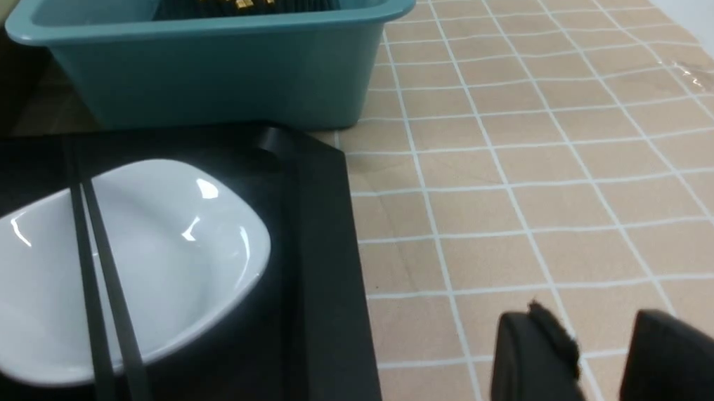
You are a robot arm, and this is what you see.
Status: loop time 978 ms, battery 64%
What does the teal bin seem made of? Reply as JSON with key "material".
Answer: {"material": "plastic"}
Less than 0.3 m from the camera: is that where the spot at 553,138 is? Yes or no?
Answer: No.
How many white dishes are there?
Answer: Just one
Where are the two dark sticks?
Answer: The two dark sticks are lying across the white dish.
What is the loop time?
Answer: 978 ms
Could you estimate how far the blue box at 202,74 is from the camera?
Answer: 0.378 m.
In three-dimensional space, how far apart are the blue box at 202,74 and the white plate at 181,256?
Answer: 0.115 m.
